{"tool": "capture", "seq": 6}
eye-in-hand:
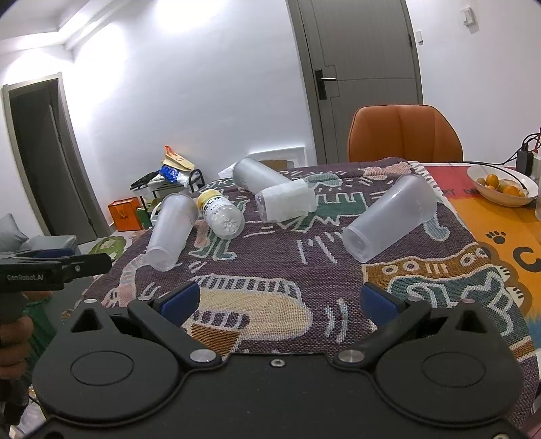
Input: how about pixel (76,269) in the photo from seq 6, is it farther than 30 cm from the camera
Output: no
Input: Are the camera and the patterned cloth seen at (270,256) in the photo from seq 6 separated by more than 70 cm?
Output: no
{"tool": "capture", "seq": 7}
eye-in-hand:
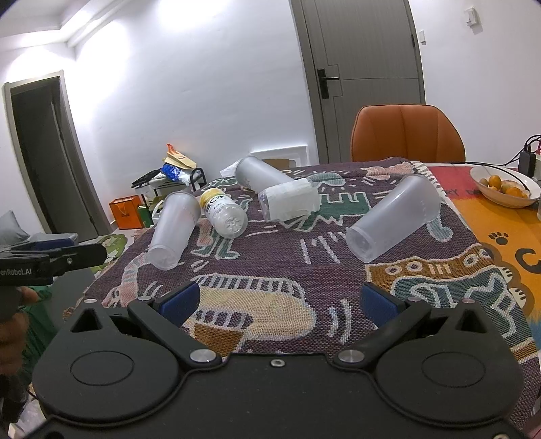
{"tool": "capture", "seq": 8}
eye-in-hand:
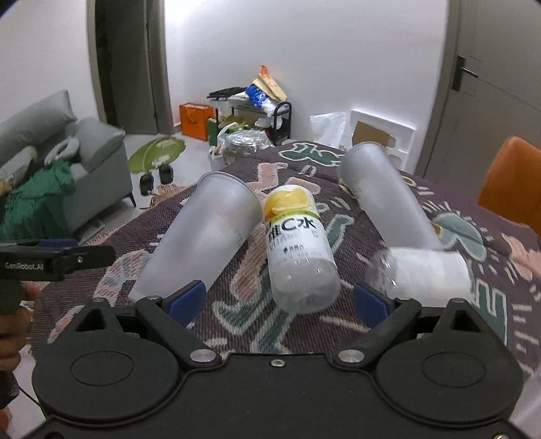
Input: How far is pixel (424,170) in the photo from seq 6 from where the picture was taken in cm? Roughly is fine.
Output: 56
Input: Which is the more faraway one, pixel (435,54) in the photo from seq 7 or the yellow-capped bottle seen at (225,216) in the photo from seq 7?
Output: pixel (435,54) in the photo from seq 7
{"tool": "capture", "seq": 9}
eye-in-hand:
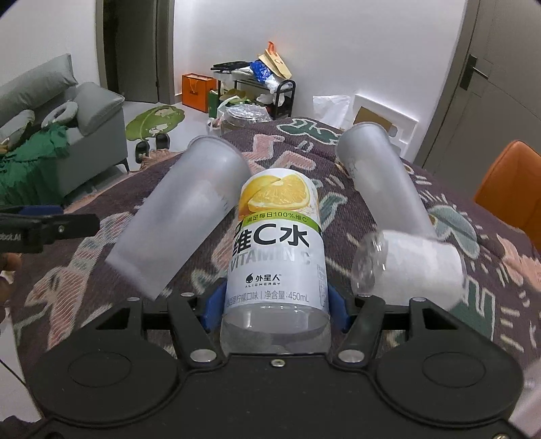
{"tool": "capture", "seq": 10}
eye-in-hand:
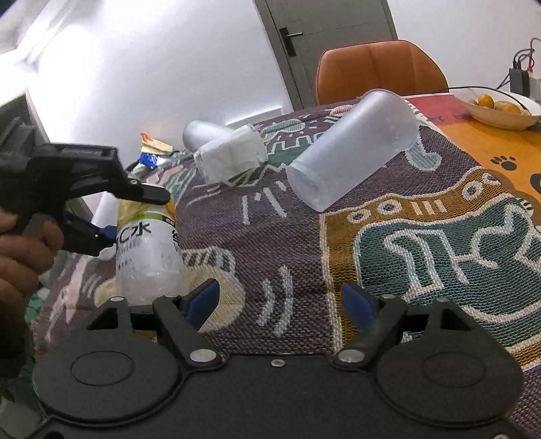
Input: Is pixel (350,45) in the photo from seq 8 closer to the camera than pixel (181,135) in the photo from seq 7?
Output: yes
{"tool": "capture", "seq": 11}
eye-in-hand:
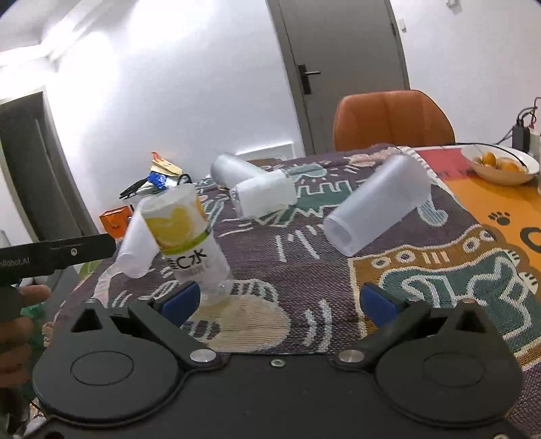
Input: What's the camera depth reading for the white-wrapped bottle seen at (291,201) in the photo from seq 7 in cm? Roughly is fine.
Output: 45
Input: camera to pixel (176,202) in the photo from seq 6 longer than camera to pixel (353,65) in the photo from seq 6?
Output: no
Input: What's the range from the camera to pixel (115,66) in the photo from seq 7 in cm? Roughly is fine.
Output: 171
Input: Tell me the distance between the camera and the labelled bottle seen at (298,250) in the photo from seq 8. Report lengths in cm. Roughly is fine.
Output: 22
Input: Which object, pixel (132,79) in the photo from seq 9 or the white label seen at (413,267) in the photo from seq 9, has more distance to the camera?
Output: pixel (132,79) in the photo from seq 9
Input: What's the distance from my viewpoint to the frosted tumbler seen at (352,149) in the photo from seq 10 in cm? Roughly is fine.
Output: 23
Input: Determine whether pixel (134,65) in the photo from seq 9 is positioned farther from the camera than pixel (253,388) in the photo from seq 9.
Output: yes
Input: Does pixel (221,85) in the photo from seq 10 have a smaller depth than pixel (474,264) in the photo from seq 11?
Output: no
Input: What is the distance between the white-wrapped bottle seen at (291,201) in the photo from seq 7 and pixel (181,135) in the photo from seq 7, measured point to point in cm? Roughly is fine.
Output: 193
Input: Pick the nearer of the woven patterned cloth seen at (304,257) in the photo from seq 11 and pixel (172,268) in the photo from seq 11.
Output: pixel (172,268) in the photo from seq 11
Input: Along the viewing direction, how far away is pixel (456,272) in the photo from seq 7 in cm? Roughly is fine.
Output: 27
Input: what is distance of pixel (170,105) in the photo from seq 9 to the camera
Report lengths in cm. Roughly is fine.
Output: 230
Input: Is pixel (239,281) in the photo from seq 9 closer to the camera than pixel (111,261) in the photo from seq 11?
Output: yes
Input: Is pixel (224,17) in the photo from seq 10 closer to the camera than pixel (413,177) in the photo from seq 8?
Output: no
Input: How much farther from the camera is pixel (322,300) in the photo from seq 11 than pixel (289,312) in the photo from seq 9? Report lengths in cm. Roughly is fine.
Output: 14
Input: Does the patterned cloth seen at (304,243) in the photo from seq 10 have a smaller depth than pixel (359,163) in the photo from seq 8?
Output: yes
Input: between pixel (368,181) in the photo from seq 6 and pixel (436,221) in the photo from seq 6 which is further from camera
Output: pixel (368,181) in the photo from seq 6
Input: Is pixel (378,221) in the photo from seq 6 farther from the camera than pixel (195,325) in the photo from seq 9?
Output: yes
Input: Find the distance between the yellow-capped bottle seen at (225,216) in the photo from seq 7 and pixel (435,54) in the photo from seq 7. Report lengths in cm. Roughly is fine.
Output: 167
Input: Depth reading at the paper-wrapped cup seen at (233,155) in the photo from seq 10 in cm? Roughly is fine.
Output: 36
